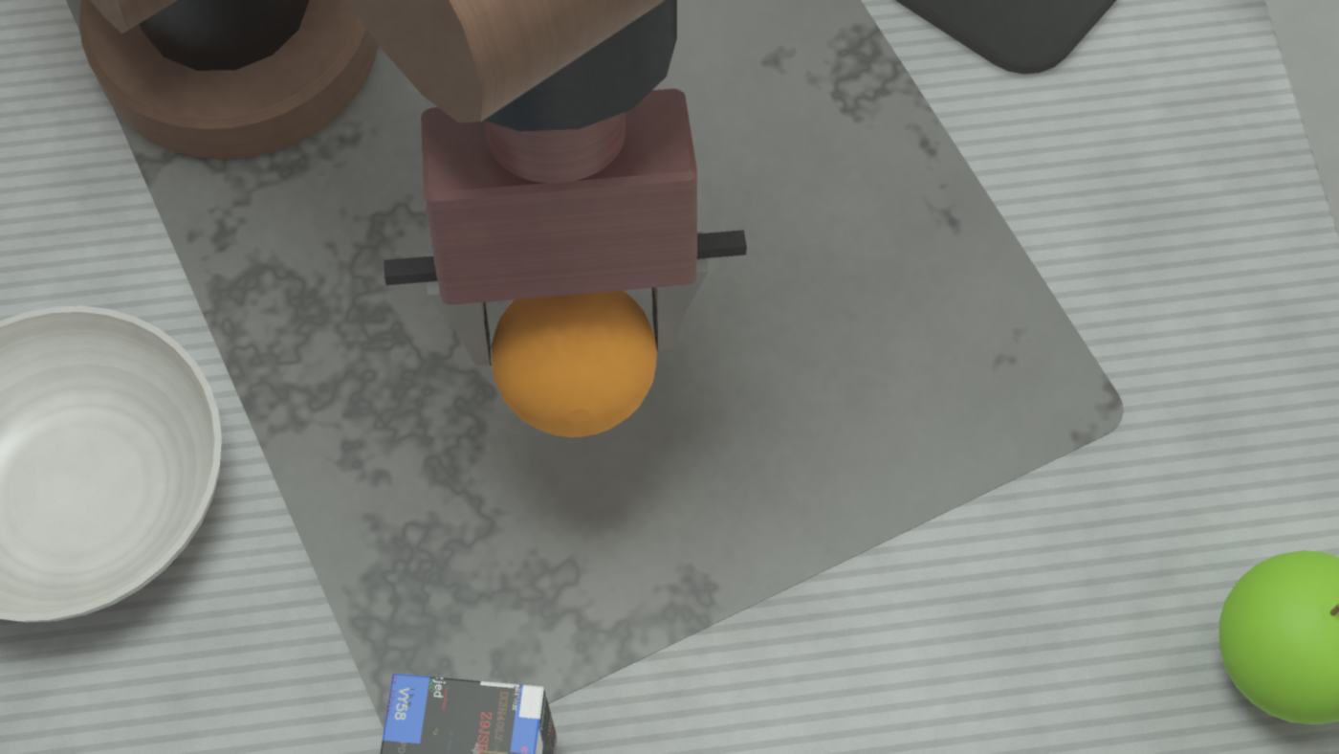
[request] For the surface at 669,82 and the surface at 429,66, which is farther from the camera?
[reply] the surface at 669,82
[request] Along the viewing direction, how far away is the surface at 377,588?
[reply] 81.8 cm
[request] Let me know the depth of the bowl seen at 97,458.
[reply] 84.1 cm
